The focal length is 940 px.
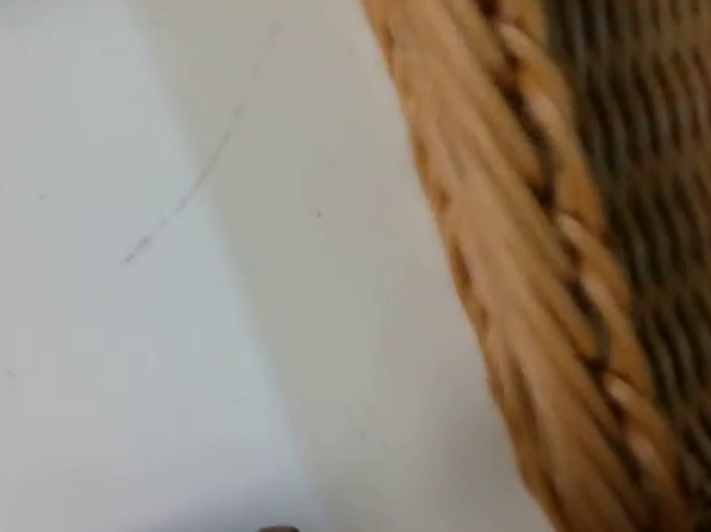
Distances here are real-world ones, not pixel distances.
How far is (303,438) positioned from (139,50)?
7.9cm

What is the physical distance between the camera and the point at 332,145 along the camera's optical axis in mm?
190

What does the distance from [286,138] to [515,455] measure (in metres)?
0.08

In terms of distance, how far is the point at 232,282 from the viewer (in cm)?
18.1

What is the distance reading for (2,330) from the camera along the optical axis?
165 mm

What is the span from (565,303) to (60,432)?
0.303ft

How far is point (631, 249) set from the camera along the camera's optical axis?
0.667ft

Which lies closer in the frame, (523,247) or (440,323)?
(523,247)

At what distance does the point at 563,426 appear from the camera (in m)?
0.13

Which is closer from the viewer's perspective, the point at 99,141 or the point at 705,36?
the point at 99,141

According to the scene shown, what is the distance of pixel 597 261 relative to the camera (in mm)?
130

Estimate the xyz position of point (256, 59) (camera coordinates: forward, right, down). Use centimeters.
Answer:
(18.5, -1.9, -4.0)

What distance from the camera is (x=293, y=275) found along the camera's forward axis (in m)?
0.18

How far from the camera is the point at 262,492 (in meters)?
0.18

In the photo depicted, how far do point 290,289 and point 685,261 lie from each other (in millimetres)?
88

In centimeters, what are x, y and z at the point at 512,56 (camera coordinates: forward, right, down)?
(12.8, 2.1, -2.8)

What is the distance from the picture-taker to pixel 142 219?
175mm

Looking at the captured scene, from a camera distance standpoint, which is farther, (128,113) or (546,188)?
(128,113)

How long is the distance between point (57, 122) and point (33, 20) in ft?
0.06

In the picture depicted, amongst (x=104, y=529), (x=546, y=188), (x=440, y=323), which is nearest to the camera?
(x=546, y=188)

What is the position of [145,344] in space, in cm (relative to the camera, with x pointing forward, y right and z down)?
(17.4, -3.9, 1.4)

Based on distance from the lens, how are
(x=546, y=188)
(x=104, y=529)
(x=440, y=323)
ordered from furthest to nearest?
1. (x=440, y=323)
2. (x=104, y=529)
3. (x=546, y=188)

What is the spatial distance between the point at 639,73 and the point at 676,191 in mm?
27
